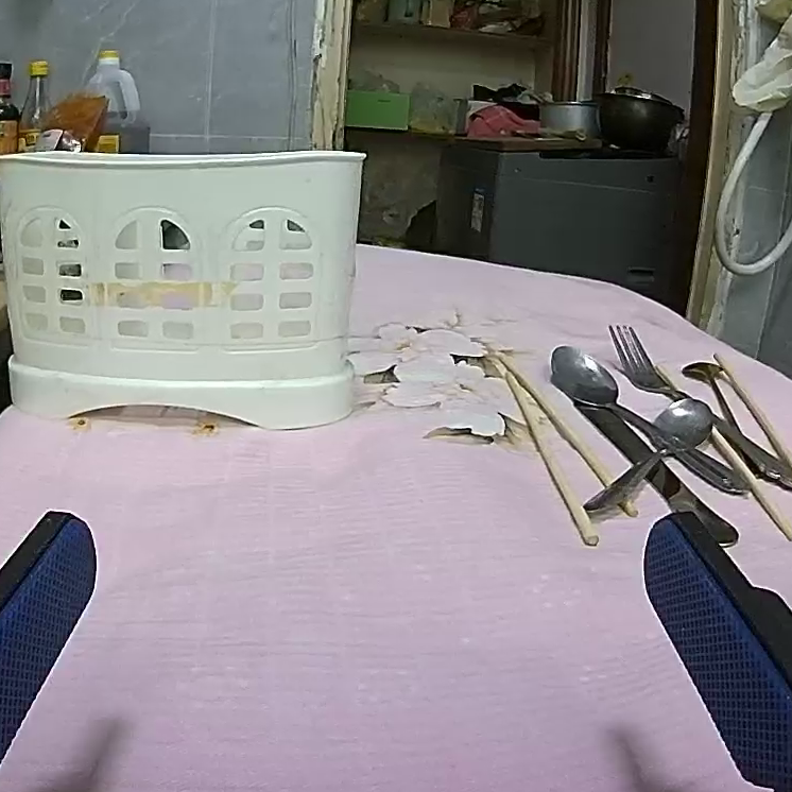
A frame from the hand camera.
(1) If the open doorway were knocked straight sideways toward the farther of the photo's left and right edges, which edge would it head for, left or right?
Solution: Left
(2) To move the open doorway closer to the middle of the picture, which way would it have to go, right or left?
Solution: Left
